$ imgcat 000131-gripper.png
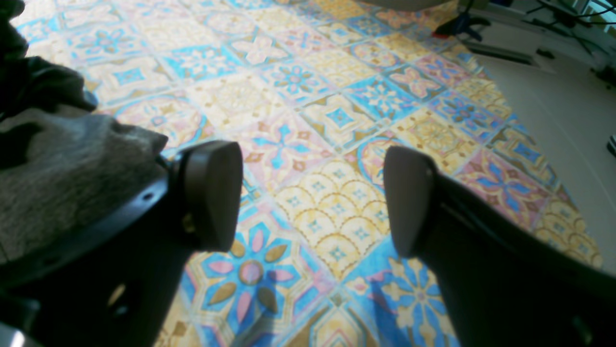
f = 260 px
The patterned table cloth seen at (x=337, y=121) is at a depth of 31cm.
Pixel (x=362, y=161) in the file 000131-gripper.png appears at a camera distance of 28cm.
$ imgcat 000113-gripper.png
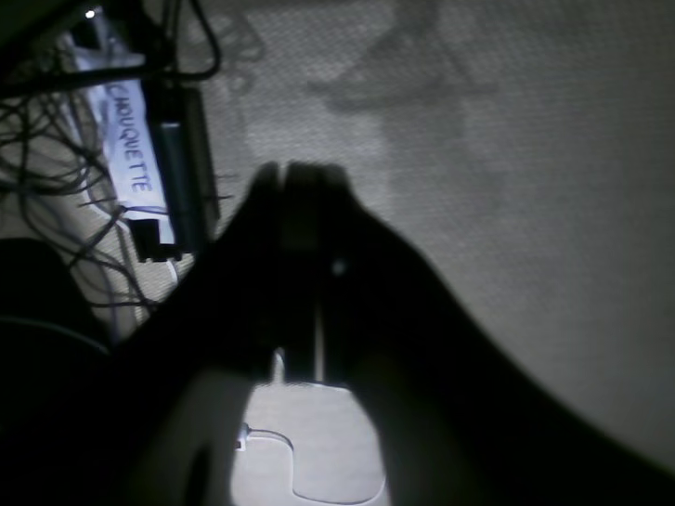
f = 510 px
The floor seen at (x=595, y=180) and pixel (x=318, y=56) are 40cm apart.
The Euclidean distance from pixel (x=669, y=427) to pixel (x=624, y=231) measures 51cm.
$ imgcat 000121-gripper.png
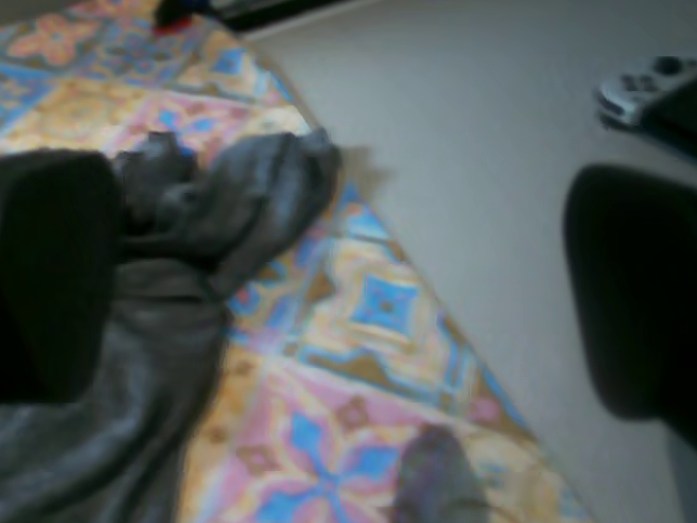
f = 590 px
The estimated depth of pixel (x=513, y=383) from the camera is 26cm.
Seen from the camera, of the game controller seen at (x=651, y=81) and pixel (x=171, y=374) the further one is the game controller seen at (x=651, y=81).
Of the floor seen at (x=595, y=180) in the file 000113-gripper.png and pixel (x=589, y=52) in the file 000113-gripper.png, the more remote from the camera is the floor seen at (x=595, y=180) in the file 000113-gripper.png.
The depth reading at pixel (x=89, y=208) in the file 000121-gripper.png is 8cm.
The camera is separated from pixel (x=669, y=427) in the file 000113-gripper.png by 102cm.
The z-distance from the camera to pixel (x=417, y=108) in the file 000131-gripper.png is 36cm.
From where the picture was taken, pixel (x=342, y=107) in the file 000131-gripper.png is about 33cm away.
